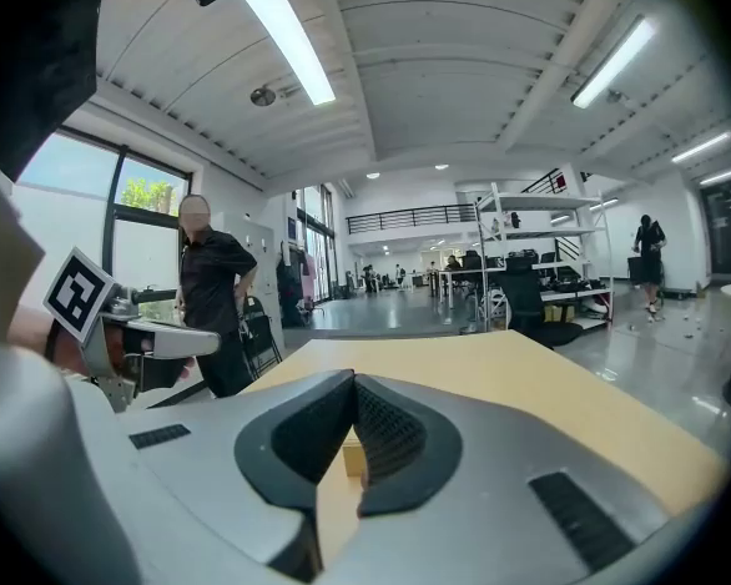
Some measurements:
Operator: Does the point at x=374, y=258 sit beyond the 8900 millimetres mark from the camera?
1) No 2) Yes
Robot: 1
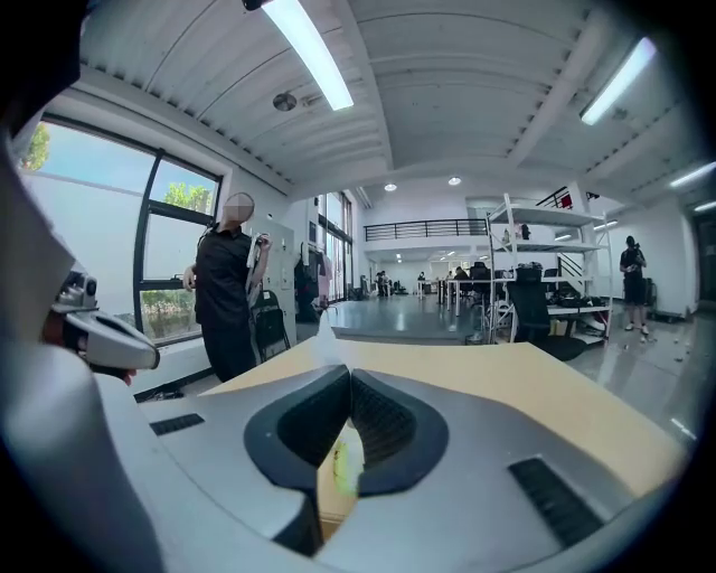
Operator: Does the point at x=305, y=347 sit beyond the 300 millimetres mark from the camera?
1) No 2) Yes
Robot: 2
